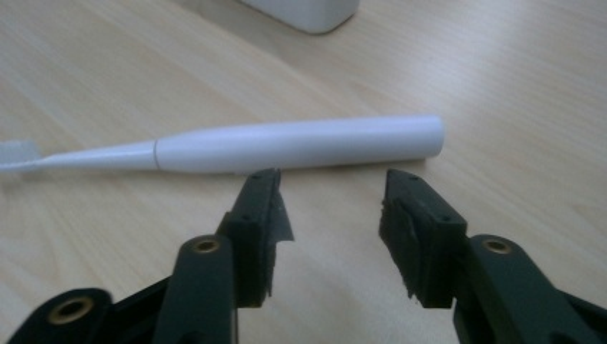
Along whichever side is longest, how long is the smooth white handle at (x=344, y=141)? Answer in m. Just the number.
0.150
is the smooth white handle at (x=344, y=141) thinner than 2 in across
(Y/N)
Y
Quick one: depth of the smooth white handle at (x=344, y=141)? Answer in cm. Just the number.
16.4
